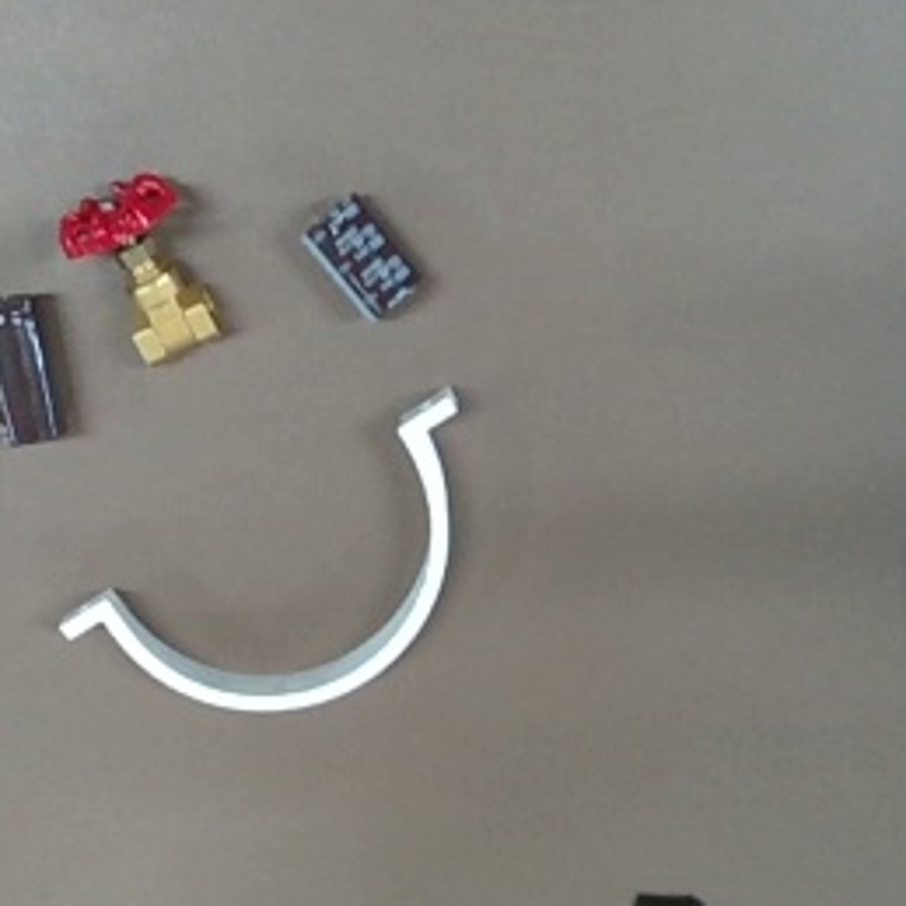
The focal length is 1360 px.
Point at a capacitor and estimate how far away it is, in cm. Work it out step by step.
Location: (22, 369)
Opposite edges: (11, 295), (29, 441)
Size in the image = √((29 - 11)² + (441 - 295)²) = 147 px
Physical size ≈ 6.2 cm
Distance = focal length · physical size / size in the image = 1360 · 6.2 / 147 = 57.4 cm
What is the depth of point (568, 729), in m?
0.621
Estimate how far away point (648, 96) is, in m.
0.559
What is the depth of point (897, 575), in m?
0.599
